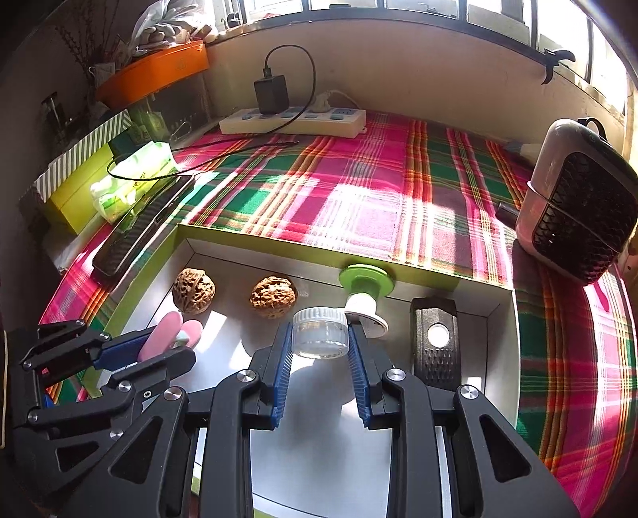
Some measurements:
<question>the depth at the plaid cloth at <359, 179>? Tell me briefly.</question>
<answer>Close to 24.2 centimeters.</answer>
<question>What's the depth to pixel <199, 405>? Tell me briefly.</question>
<answer>6.6 centimeters or so.</answer>
<question>Find the distance between the box at <279, 248> and the camera. Tell me briefly.</question>
<answer>Around 15.2 centimeters.</answer>
<question>depth of the white lid at <320, 314>
Tell me briefly.</question>
<answer>Maybe 11.1 centimeters.</answer>
<question>In this picture, how far from the camera is pixel <370, 367>? Tell me briefly.</question>
<answer>Approximately 8.3 centimeters.</answer>
<question>Can you see whether pixel <215, 80> or pixel <246, 354> is farther from the camera? Answer in a sentence.</question>
<answer>It's pixel <215, 80>.</answer>
<question>If you stretched a string from the white lid at <320, 314> straight to pixel <370, 367>, how long would it be? Tell me briefly.</question>
<answer>Approximately 3.6 centimeters.</answer>
